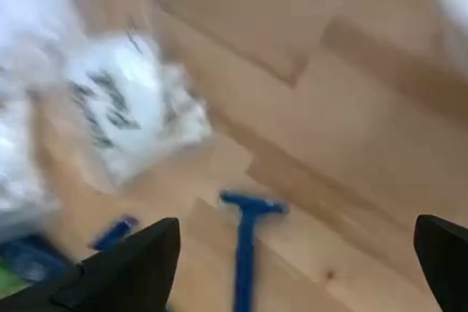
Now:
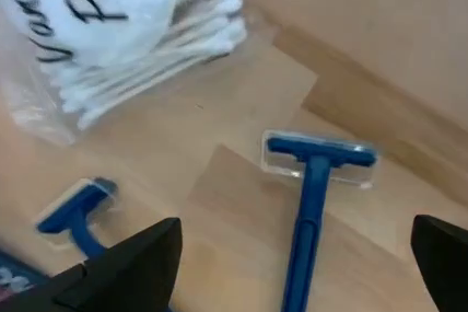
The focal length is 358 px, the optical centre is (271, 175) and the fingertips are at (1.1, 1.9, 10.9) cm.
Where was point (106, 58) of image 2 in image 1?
[130, 146]
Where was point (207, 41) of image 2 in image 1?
[185, 135]
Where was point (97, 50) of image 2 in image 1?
[125, 142]
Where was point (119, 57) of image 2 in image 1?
[137, 145]
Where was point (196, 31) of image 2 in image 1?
[179, 130]
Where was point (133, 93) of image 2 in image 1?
[146, 164]
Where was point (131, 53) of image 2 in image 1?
[143, 143]
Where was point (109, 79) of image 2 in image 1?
[132, 157]
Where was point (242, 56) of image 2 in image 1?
[208, 143]
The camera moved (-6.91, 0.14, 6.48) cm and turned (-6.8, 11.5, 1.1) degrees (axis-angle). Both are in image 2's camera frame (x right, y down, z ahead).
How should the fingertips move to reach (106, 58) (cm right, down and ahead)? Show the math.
Same point in image 1: (130, 146)
Lens distortion: small
Without the rotation = (130, 146) rotated by (6.8, -11.5, -1.1) degrees = (34, 101)
Parallax in x = 34 − 106 = -72 px
Pixels from centre = 34 − 271 = -237 px
Depth = (focal length × move right − pixels from centre × move ahead) ÷ parallax = (358 × (-6.91) − (-237) × 6.48) ÷ (-72) = (-2473.78 − (-1535.76)) ÷ (-72) = -938.02 ÷ (-72) = 13.0 cm
Right of the camera = (x − centre x) × depth ÷ focal length = (106 − 271) × 13.0 ÷ 358 = -6.0 cm
Down from the camera = (y − centre y) × depth ÷ focal length = (58 − 175) × 13.0 ÷ 358 = -4.2 cm
From the fingertips = (right, down, depth) − fingertips = (-6.0, -4.2, 13.0) − (1.1, 1.9, 10.9) = (-7.1, -6.1, 2.1) cm
Between the fingers? no
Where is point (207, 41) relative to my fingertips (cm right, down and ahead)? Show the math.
Same point in image 1: (185, 135)
Lens distortion: small
Without the rotation = (185, 135) rotated by (6.8, -11.5, -1.1) degrees = (100, 89)
Parallax in x = 100 − 207 = -107 px
Pixels from centre = 100 − 271 = -171 px
Depth = (focal length × move right − pixels from centre × move ahead) ÷ parallax = (358 × (-6.91) − (-171) × 6.48) ÷ (-107) = (-2473.78 − (-1108.08)) ÷ (-107) = -1365.7 ÷ (-107) = 12.8 cm
Right of the camera = (x − centre x) × depth ÷ focal length = (207 − 271) × 12.8 ÷ 358 = -2.3 cm
Down from the camera = (y − centre y) × depth ÷ focal length = (41 − 175) × 12.8 ÷ 358 = -4.8 cm
From the fingertips = (right, down, depth) − fingertips = (-2.3, -4.8, 12.8) − (1.1, 1.9, 10.9) = (-3.4, -6.7, 1.9) cm
Between the fingers? no
